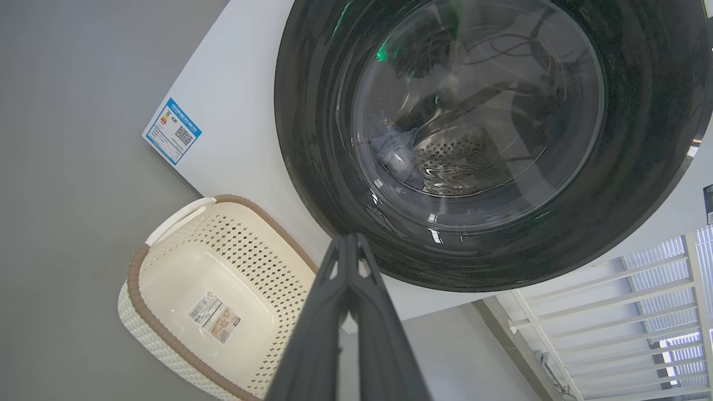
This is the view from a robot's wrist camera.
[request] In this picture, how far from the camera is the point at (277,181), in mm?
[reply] about 439 millimeters
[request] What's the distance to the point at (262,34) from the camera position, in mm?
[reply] about 325 millimeters
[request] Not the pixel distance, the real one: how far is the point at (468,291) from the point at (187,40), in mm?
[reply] about 783 millimeters
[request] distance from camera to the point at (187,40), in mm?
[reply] about 622 millimeters
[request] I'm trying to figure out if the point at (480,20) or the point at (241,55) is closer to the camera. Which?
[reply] the point at (480,20)
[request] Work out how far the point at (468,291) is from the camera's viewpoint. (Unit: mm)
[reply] about 403 millimeters
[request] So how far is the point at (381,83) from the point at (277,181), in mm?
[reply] about 219 millimeters
